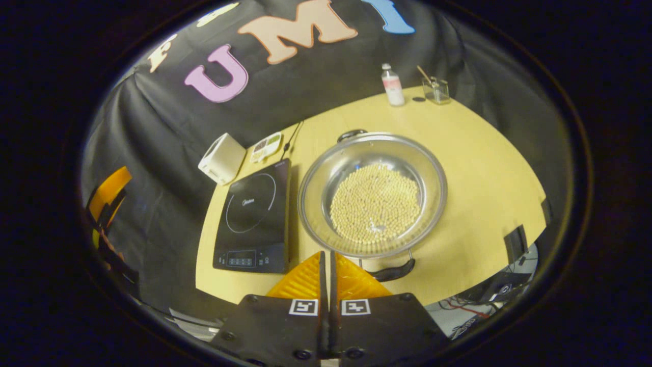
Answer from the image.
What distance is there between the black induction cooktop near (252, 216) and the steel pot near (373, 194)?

Roughly 281 mm in a straight line.

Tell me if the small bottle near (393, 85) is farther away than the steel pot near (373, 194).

yes

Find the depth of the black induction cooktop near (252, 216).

Somewhere near 356 mm.

